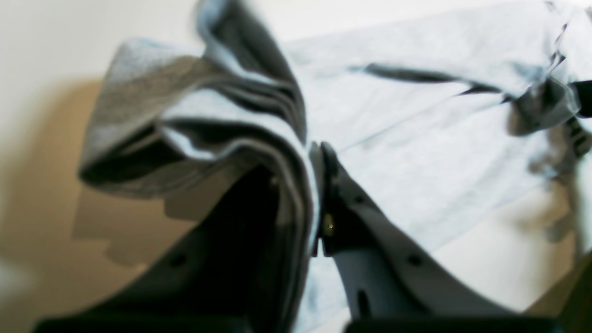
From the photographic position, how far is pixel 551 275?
0.26m

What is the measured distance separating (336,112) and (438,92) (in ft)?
0.32

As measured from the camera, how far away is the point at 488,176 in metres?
0.23

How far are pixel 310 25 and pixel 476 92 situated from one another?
159mm

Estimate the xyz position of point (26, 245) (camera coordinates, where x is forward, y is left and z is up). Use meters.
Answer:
(0.147, 0.147, -0.043)

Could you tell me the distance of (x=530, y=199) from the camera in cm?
25.5

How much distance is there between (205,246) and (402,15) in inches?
10.32

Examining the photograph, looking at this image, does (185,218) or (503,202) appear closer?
(185,218)

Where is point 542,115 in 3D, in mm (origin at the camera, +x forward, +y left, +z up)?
(263, -245, 50)

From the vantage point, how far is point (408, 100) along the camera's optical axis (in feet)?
0.70

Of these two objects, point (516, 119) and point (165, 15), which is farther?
point (516, 119)

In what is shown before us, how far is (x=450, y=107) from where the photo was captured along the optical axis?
229 mm

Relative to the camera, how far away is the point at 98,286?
6.07 inches

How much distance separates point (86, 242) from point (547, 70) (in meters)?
0.44

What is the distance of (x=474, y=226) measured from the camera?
0.746 ft

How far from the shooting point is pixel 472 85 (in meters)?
0.24

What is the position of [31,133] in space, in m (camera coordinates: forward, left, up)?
(0.153, 0.149, 0.018)

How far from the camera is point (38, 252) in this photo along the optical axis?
0.486ft

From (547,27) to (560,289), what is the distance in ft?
0.94

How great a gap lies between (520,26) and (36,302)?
0.47m

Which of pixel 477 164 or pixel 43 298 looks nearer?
pixel 43 298
